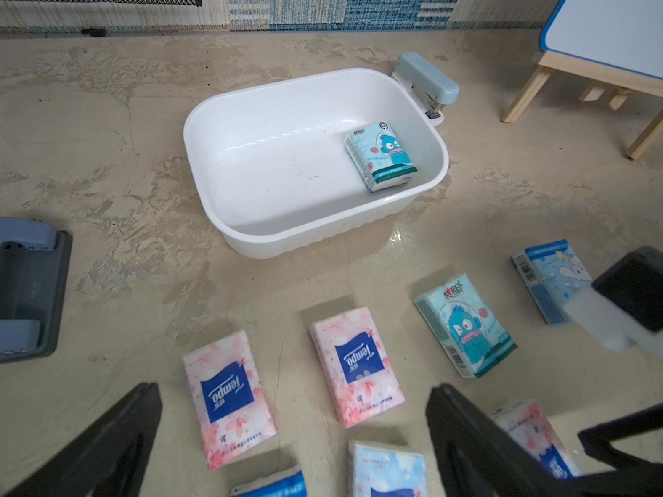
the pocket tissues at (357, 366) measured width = 0.051 m
